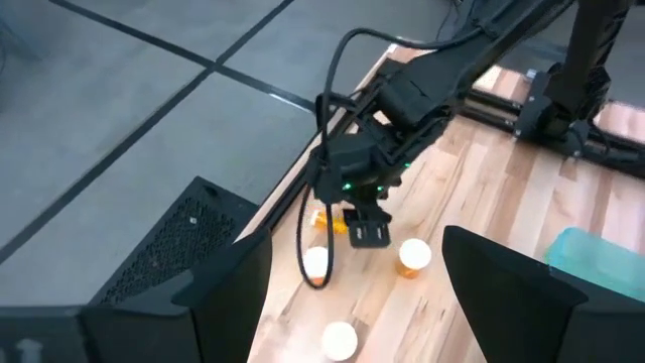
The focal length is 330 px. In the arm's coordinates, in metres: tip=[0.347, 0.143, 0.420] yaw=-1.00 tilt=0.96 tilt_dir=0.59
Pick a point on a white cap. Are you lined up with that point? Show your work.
White cap: pixel (339, 334)
Spot straight below the gripper: below the image
Offset right in the image: about -0.008 m
Offset up in the image: about 0.036 m
Image right, in the arm's axes = (cos(yaw), sin(yaw)) = (cos(-1.00), sin(-1.00)) = (0.540, -0.841)
Image up, in the arm's axes = (-sin(yaw), cos(yaw)) = (0.841, 0.540)
Move = offset right * image right + offset up * image up = -0.008 * (0.540, -0.841) + 0.036 * (0.841, 0.540) = (0.026, 0.026) m
Goal = tip + move = (0.347, 0.143) + (0.026, 0.026) = (0.373, 0.169) m
Length of the move = sqrt(0.026^2 + 0.026^2) = 0.037 m
Lined up (within 0.02 m)? 0.037 >= 0.02, so no
